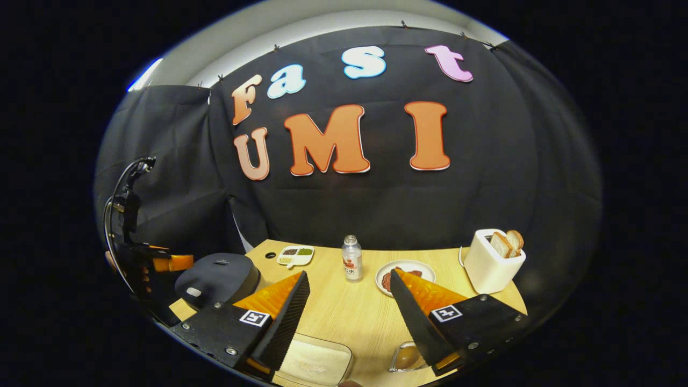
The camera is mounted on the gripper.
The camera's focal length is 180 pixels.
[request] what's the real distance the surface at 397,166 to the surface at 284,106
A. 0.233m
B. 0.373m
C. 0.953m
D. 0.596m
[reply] D
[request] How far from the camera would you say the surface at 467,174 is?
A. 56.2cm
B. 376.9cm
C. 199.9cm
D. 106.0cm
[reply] A
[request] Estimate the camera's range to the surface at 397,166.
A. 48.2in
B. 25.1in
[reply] B
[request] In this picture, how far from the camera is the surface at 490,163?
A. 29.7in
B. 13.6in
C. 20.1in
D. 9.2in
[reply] C
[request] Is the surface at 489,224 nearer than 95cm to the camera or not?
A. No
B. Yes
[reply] B
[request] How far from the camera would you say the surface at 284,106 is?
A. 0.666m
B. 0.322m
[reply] A
